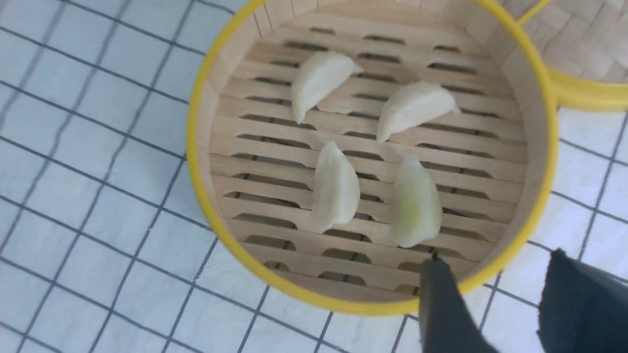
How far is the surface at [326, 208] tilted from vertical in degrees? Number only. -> 43
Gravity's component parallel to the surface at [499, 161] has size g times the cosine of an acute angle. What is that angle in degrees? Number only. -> 57
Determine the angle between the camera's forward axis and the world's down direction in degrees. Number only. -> 12
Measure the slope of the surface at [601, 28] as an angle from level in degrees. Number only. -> 16
